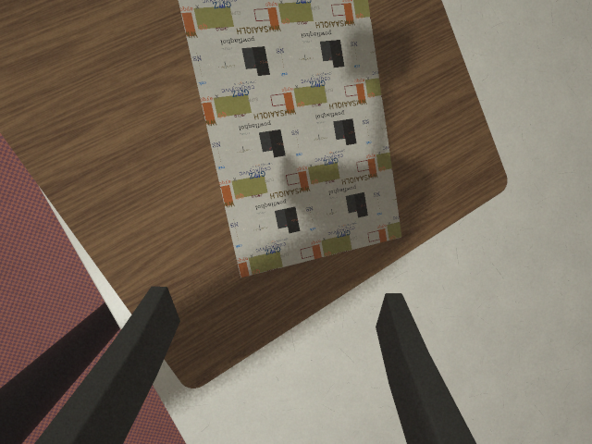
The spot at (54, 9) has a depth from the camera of 26.0 cm.
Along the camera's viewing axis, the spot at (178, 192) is 29.7 cm out.
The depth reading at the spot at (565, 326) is 44.0 cm.
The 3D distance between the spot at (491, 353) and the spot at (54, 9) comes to 66.6 cm.
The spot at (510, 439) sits 43.5 cm from the camera.
